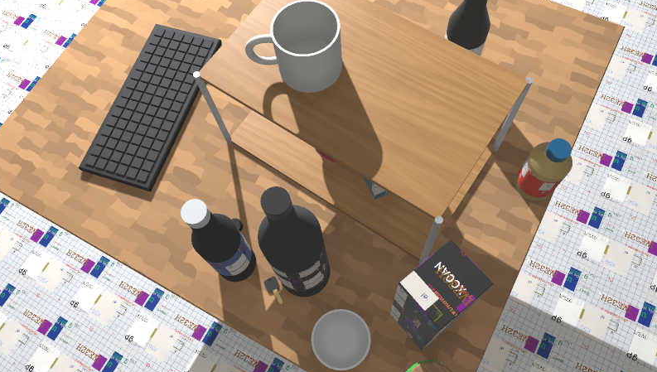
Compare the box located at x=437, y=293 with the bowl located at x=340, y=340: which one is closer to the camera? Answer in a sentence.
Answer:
Out of the box located at x=437, y=293 and the bowl located at x=340, y=340, closest to the camera is the box.
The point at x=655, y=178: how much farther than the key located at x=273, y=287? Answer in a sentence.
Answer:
The range offset of the point at x=655, y=178 beyond the key located at x=273, y=287 is 28.2 inches.
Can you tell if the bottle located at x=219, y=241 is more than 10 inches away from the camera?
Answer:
Yes.
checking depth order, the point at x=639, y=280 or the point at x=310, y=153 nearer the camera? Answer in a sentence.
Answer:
Between the point at x=639, y=280 and the point at x=310, y=153, the lens is nearest to the point at x=310, y=153.
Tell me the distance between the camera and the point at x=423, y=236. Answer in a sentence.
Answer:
In this image, the depth of the point at x=423, y=236 is roughly 32.6 inches.
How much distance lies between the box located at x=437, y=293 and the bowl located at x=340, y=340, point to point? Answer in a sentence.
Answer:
Taking depth into account, the box located at x=437, y=293 and the bowl located at x=340, y=340 are 9.2 inches apart.
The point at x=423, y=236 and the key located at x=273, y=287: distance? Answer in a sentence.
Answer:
The actual distance between the point at x=423, y=236 and the key located at x=273, y=287 is close to 9.3 inches.
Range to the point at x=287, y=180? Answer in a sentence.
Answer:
The z-distance from the camera to the point at x=287, y=180 is 34.8 inches.
